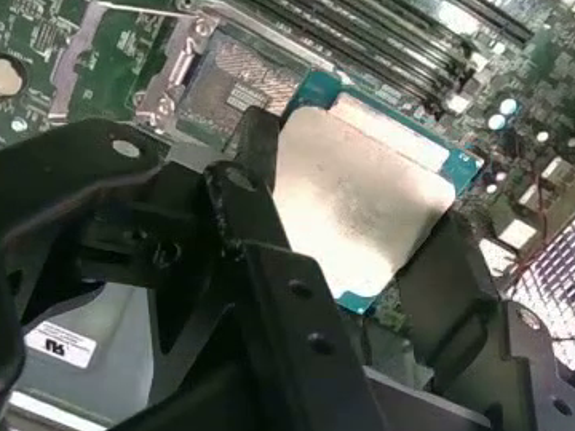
1. How far off is the cpu at pixel x=360, y=201 from whoever took this picture?
14.5 centimetres
2. Taking depth into account, what's the distance between the cpu at pixel x=360, y=201 and the spot at x=154, y=79?
20.0 centimetres
3. What is the Euclidean distance between the spot at x=523, y=268 and the spot at x=495, y=356?
23.5 centimetres
4. Report the depth value at the spot at x=154, y=79.
31.5 centimetres
5. How far is the spot at x=138, y=80 to the spot at x=550, y=245?
22.5 centimetres
6. If I'm looking through this camera, how far away is the spot at x=523, y=268?
32.5 centimetres
7. Measure the spot at x=484, y=219 to the spot at x=468, y=96, straight line.
7.7 centimetres
